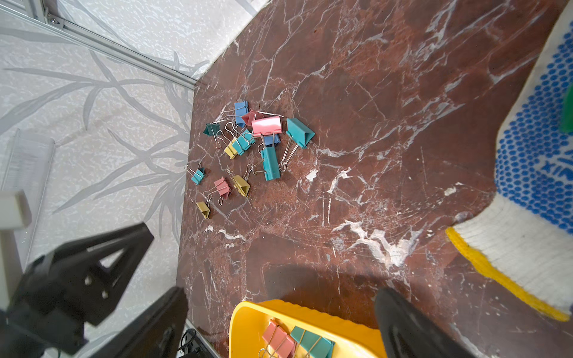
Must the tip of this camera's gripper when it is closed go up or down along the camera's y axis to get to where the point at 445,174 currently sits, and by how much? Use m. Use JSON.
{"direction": "up", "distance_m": 0.056}

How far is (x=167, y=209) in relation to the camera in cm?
71.5

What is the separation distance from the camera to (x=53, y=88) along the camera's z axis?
544 millimetres

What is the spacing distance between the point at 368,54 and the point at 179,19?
1.755 feet

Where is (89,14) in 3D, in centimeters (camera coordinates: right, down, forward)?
(-50.0, -40.8, 53.0)

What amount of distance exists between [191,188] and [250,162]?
320mm

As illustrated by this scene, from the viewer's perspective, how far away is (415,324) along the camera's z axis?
0.069 meters

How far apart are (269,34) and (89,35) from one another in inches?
22.20

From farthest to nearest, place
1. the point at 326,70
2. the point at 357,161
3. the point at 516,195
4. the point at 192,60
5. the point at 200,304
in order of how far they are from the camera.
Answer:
the point at 192,60 > the point at 200,304 > the point at 326,70 > the point at 357,161 > the point at 516,195

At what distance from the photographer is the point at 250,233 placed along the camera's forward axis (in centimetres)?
39.2

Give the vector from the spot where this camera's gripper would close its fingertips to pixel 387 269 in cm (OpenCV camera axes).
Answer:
(11.2, 3.7, 11.4)

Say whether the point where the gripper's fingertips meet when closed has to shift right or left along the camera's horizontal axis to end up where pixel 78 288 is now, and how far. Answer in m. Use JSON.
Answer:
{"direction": "left", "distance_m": 0.187}

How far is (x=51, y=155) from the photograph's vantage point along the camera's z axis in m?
0.532

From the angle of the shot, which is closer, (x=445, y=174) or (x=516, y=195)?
(x=516, y=195)

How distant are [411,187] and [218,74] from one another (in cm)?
58.1

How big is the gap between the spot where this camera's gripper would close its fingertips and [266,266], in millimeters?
268

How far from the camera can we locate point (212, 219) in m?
0.516

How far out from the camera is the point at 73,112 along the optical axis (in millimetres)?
569

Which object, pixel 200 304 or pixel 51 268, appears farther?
pixel 200 304

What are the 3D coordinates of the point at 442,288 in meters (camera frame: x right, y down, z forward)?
(0.144, 0.088, 0.177)

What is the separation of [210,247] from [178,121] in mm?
483

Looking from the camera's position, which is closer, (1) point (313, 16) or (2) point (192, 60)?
(1) point (313, 16)

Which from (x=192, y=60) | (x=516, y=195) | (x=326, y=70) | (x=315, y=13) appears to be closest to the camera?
(x=516, y=195)

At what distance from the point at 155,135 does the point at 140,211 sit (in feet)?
0.811

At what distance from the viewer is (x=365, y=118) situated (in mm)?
246

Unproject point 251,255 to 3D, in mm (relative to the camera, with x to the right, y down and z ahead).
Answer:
(-53, 132, 380)

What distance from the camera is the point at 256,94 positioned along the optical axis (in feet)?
1.409
